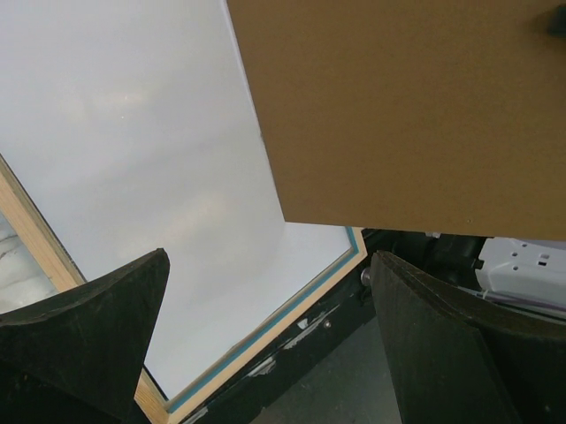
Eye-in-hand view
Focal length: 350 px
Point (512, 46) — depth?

0.203 meters or so.

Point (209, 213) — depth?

0.366 meters or so.

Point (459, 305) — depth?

0.085 meters or so.

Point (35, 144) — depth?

0.269 meters or so.

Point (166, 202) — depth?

0.337 meters or so.

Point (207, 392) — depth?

0.371 meters or so.

